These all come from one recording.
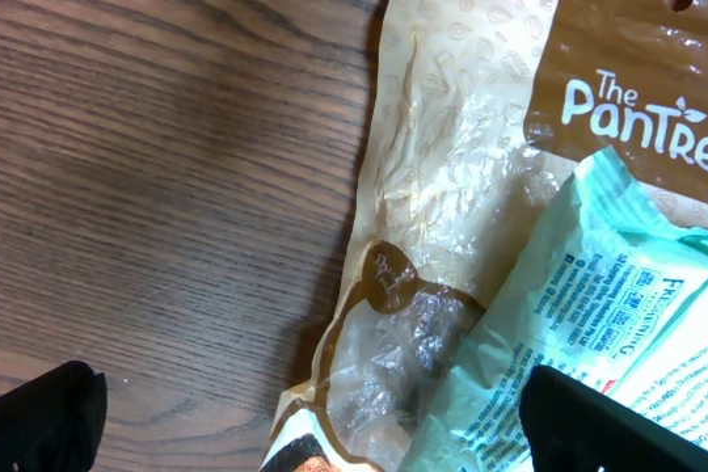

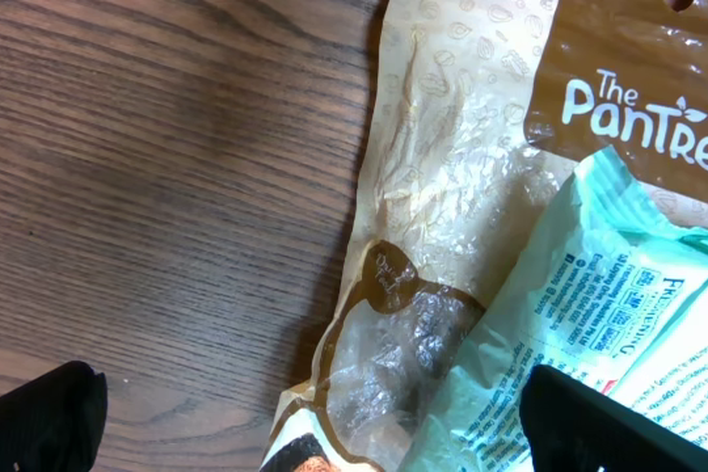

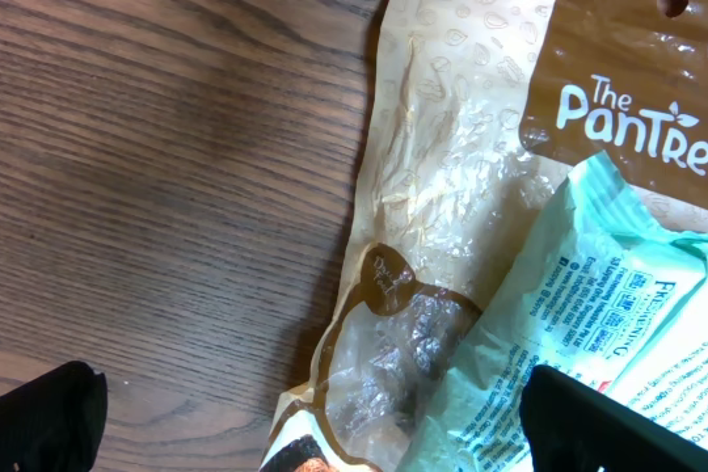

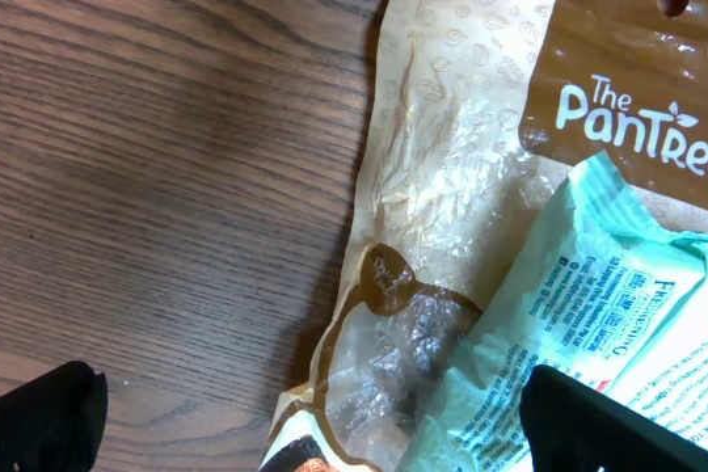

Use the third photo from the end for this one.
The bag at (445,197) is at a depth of 5 inches.
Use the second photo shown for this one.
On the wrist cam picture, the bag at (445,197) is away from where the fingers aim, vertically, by 1 inch up.
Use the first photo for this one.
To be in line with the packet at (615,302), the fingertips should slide 3 inches right.
